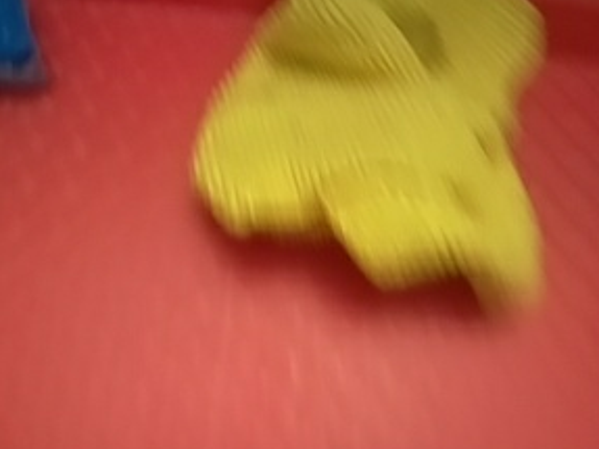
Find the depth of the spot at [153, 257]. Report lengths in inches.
7.0 inches.
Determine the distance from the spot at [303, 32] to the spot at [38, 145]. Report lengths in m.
0.077 meters.
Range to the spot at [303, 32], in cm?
17.4 centimeters.
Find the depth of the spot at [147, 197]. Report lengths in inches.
7.3 inches.
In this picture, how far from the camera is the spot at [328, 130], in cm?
16.2 centimeters.
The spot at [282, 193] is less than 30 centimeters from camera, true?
Yes.
